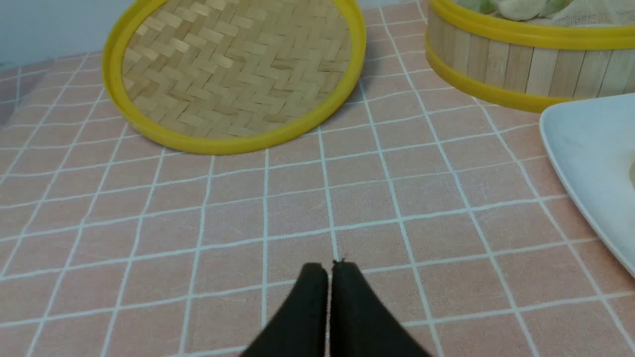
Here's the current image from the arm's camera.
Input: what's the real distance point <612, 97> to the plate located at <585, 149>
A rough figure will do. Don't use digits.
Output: five centimetres
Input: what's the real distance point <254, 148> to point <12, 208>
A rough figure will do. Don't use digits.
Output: twenty centimetres
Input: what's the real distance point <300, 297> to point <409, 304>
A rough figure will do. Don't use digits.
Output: eighteen centimetres
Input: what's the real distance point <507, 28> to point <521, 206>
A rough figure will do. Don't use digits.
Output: fifteen centimetres
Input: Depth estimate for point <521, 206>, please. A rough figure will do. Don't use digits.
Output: thirty-one centimetres
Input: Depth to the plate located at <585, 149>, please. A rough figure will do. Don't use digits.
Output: thirty-two centimetres
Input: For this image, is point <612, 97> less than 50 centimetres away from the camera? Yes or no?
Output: yes
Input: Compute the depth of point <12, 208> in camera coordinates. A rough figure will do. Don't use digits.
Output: thirty-seven centimetres
